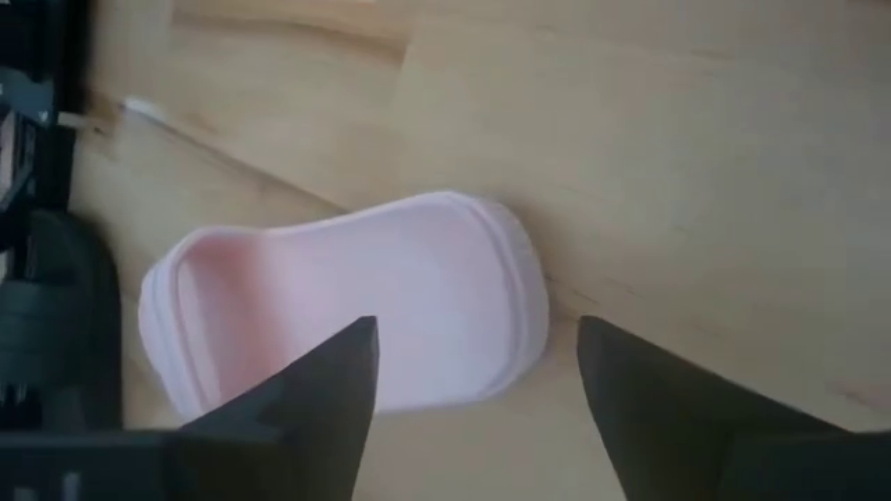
1. I'd like the distance from the camera to the black slide at (60, 305).
33.5 centimetres
2. How far must the arm move sideways so the gripper is aligned with the black slide at (60, 305)?
29.9 centimetres to the left
